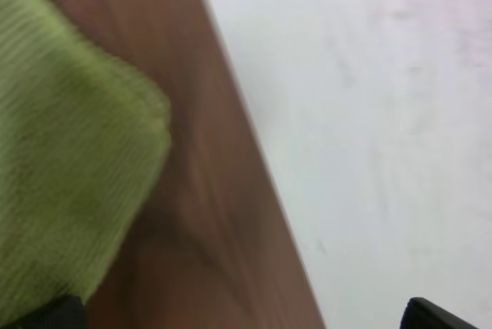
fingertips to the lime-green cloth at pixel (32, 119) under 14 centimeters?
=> yes
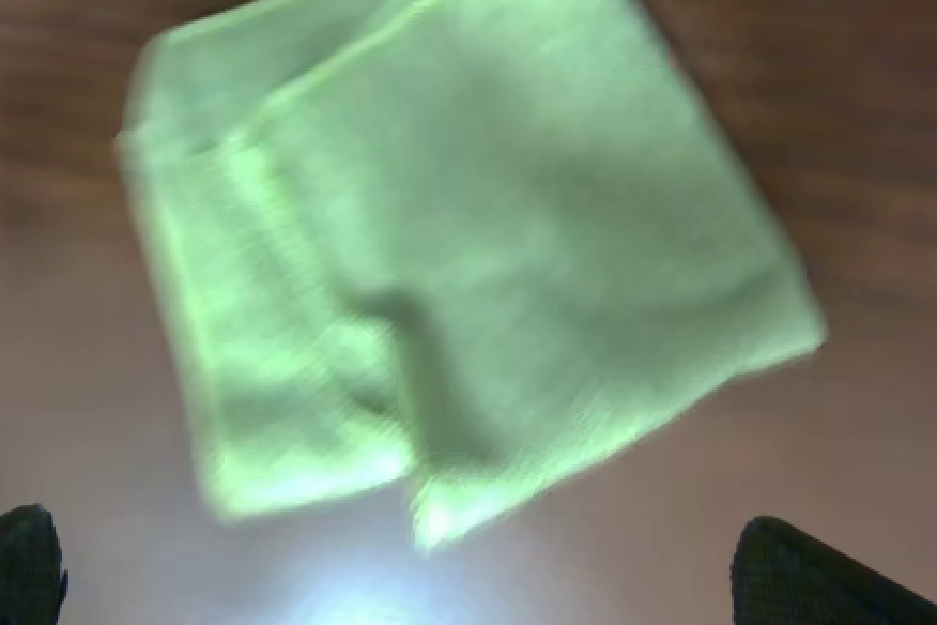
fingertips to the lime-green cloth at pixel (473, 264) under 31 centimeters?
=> yes
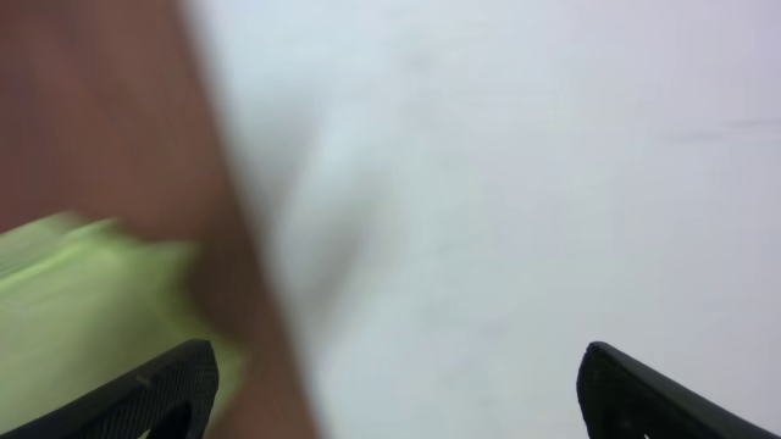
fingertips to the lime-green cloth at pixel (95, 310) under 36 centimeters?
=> yes
